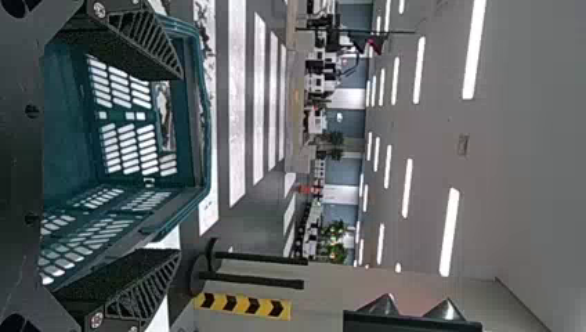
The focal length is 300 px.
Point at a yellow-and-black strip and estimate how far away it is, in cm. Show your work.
Pixel: (271, 309)
Endpoints: (194, 301), (290, 311)
Size in pixels = √((290 − 194)² + (311 − 301)²) = 97 px
Physical size ≈ 79.3 cm
Distance from the camera = focal length × physical size / size in pixels = 300 × 79.3 / 97 = 245.3 cm
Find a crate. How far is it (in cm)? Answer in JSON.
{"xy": [112, 145], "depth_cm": 39.1}
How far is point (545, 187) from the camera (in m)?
2.30
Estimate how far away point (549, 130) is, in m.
2.29
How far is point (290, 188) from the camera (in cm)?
773.5
